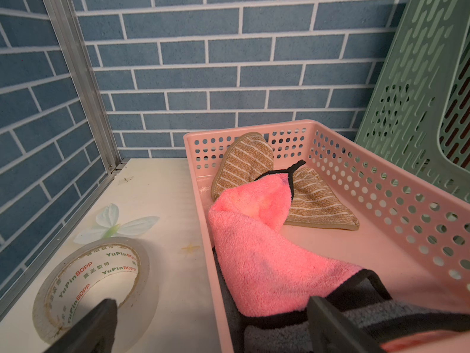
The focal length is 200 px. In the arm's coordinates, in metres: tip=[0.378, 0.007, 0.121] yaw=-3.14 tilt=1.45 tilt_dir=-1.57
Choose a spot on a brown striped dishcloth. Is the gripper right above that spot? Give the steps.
Brown striped dishcloth: at (317, 210)
Going straight down, the gripper lands at: (215, 329)
Error right in the picture ≈ 0.141 m
Error up in the picture ≈ 0.157 m
Picture right, in the arm's axes = (cos(yaw), sin(yaw)) = (cos(-3.14), sin(-3.14)) = (-1.000, -0.002)
Picture up, in the arm's axes = (-sin(yaw), cos(yaw)) = (0.002, -1.000)
Move = error right × picture right + error up × picture up = 0.141 × (-1.000, -0.002) + 0.157 × (0.002, -1.000) = (-0.141, -0.157) m
Goal = tip + move = (0.378, 0.007) + (-0.141, -0.157) = (0.237, -0.150) m
Length of the move = √((-0.141)² + (-0.157)²) = 0.211 m
Lined up (within 0.02 m)? 0.211 ≥ 0.02, so no
